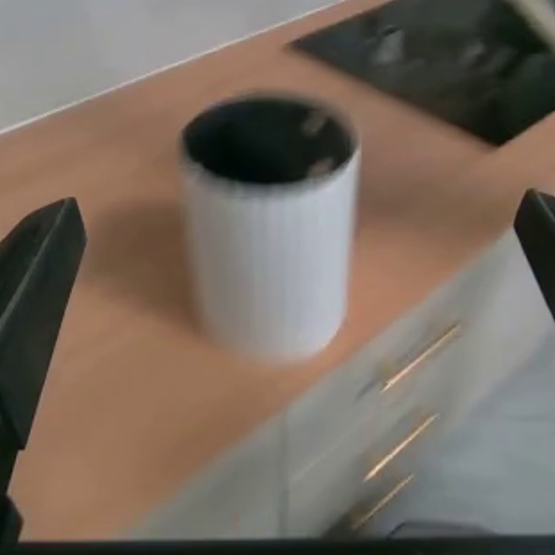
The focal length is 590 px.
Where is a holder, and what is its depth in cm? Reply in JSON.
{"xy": [271, 224], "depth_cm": 40.4}
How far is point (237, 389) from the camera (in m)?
0.512
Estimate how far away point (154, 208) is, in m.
0.694
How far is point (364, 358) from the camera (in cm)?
57.6
